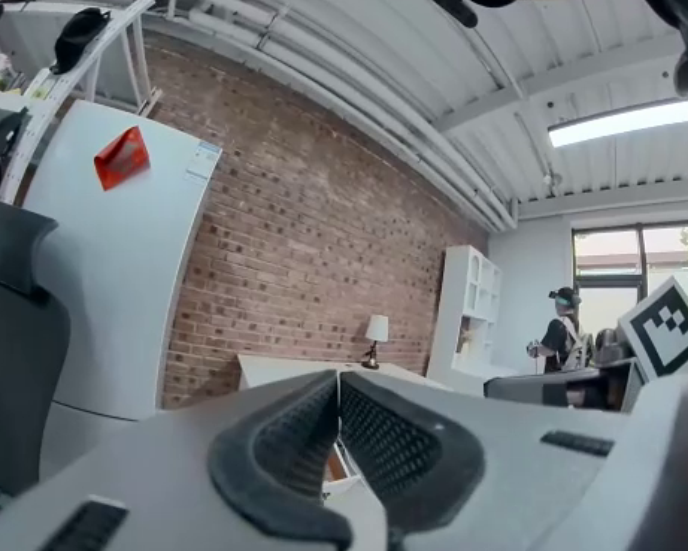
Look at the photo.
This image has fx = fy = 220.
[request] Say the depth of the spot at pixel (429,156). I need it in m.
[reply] Approximately 1.78 metres.
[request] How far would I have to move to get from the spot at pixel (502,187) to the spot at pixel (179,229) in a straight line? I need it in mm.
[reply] I get 3441 millimetres.
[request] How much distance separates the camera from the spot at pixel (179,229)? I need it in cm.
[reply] The camera is 52 centimetres from the spot at pixel (179,229).
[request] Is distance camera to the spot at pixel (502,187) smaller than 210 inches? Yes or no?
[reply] Yes.
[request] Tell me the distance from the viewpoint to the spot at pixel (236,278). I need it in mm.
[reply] The spot at pixel (236,278) sits about 1171 millimetres away.
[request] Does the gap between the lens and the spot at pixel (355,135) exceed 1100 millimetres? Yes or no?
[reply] Yes.
